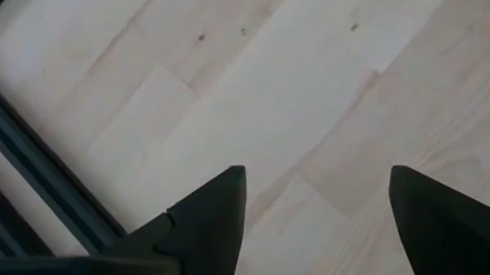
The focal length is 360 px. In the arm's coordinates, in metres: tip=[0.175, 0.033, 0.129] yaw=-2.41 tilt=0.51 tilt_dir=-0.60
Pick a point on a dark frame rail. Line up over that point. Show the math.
Dark frame rail: pixel (6, 141)
Going straight down, the gripper lands at: (332, 180)
Gap right in the image ≈ -0.250 m
Gap up in the image ≈ 0.030 m
Image right, in the arm's axes = (cos(yaw), sin(yaw)) = (cos(-2.41), sin(-2.41)) = (-0.744, -0.668)
Image up, in the arm's axes = (-sin(yaw), cos(yaw)) = (0.668, -0.744)
Move = gap right · image right + gap up · image up = -0.250 · (-0.744, -0.668) + 0.030 · (0.668, -0.744) = (0.206, 0.145) m
Goal = tip + move = (0.175, 0.033) + (0.206, 0.145) = (0.381, 0.178) m
Distance to move = √(0.206² + 0.145²) = 0.252 m
Lined up already (within 0.02 m)? 0.252 ≥ 0.02, so no
